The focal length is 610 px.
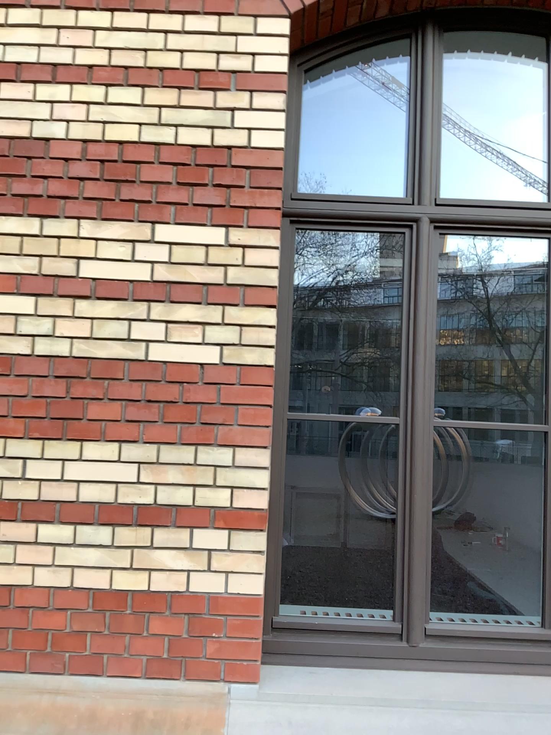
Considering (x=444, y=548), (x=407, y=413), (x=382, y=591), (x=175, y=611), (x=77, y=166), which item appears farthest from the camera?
(x=444, y=548)

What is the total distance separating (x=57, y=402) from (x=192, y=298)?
59 centimetres

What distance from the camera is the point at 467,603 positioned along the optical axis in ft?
11.7

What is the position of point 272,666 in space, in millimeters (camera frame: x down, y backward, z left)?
(1069, -2129, 6)

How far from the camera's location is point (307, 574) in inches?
109

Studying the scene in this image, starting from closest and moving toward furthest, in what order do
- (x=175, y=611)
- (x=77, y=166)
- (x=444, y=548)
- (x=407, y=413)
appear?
(x=175, y=611), (x=77, y=166), (x=407, y=413), (x=444, y=548)

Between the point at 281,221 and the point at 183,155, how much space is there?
0.44m

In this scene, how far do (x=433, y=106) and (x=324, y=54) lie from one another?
19.7 inches

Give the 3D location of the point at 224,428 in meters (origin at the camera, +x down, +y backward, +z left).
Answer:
(0.23, -2.09, 0.17)

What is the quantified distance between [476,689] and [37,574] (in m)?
1.53

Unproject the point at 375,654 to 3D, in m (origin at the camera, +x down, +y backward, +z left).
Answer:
(1.06, -2.19, -0.36)

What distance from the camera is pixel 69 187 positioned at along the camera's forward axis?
2.17 m

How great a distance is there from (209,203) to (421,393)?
1.06 m

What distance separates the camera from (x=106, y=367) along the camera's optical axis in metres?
2.11

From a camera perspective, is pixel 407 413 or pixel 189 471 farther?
pixel 407 413

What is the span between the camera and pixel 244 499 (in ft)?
6.81

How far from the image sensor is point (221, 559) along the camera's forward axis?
2.06 meters

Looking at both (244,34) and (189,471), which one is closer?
(189,471)

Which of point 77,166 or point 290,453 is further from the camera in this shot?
point 290,453

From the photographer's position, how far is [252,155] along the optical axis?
7.17ft

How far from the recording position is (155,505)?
2070mm

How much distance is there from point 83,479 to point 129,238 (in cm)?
85

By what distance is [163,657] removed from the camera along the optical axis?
203 centimetres
